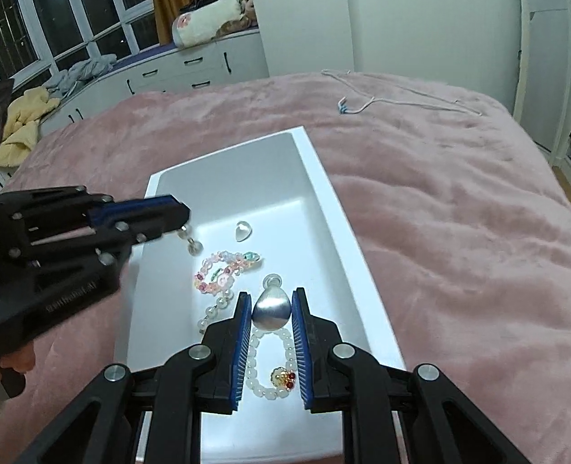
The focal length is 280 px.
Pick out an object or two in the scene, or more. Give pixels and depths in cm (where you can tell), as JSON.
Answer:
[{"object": "silver teardrop earring", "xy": [271, 312], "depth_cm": 11.7}, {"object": "pink bed", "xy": [453, 243], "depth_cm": 25.7}, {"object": "beaded bracelets", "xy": [223, 273]}, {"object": "white tray", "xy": [320, 180], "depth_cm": 22.3}]

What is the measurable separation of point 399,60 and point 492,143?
2.863ft

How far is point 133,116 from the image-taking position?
0.616m

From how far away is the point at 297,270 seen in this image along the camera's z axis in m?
0.291

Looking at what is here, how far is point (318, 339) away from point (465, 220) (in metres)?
0.273

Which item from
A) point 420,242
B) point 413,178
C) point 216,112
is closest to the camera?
point 420,242

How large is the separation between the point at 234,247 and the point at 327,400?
10.67 inches

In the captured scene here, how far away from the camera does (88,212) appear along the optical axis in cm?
13.7

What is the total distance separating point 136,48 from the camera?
1.838 m

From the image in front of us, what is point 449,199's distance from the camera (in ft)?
0.977

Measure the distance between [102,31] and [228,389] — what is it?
10.084 ft

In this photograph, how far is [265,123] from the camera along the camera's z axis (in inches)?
18.69

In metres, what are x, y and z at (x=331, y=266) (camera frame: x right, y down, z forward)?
(0.041, 0.030, 0.238)

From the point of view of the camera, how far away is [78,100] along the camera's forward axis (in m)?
1.390

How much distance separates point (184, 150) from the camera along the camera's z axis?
47.7cm

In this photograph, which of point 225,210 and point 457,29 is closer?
point 225,210

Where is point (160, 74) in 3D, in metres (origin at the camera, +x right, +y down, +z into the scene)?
(-0.807, -1.029, 1.458)

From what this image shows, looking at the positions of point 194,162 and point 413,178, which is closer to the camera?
point 194,162
